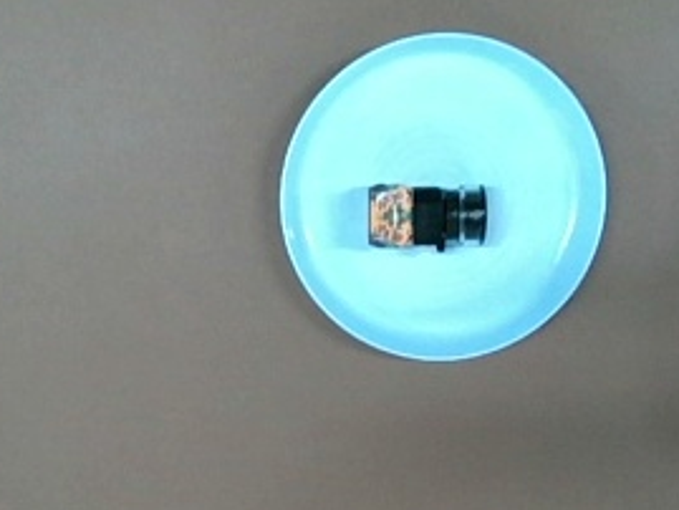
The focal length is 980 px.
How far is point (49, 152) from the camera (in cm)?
57.8
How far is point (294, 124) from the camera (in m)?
0.573
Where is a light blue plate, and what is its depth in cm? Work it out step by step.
Location: (450, 112)
Edge pixels: (442, 34), (442, 359)
Size in the image = 359 - 34 = 325 px
Actual size ≈ 18.6 cm
Distance from the camera = focal length · actual size / size in the image = 980 · 18.6 / 325 = 56.1 cm
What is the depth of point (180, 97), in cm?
57.1
